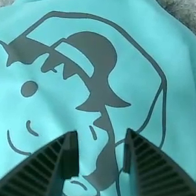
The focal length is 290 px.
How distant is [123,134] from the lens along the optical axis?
0.590 feet

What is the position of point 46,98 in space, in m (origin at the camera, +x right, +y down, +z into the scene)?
(-0.031, 0.000, 0.175)

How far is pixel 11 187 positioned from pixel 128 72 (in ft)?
0.379

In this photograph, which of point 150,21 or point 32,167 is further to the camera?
point 150,21

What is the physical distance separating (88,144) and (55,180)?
0.072 meters

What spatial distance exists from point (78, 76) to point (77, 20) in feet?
0.137

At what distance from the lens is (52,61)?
18.5 centimetres

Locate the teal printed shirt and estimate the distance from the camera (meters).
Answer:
(84, 57), 0.187 meters

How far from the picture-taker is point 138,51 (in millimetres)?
199

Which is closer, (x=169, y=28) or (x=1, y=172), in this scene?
(x=1, y=172)

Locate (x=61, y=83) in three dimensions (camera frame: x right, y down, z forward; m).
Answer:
(-0.023, -0.009, 0.179)

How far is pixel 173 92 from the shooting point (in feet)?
0.644

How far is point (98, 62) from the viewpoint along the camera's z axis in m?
0.188

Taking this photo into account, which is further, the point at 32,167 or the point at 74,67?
the point at 74,67

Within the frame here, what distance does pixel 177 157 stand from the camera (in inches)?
7.60

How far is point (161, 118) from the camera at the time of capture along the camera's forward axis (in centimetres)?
19.2

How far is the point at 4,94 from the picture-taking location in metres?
0.177

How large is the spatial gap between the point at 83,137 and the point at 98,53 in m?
0.056
